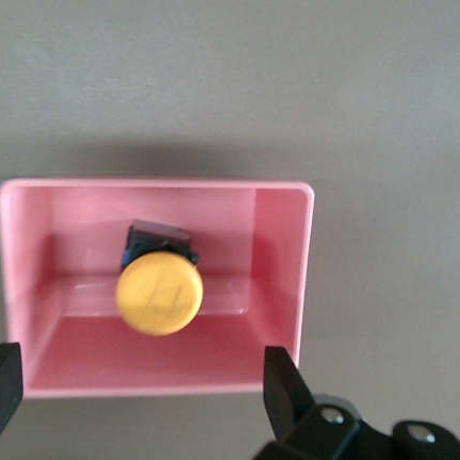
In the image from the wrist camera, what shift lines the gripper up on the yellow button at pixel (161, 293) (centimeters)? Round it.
1 centimeter to the right, 2 centimeters up

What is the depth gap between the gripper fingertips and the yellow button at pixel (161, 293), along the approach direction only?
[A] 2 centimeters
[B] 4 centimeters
A

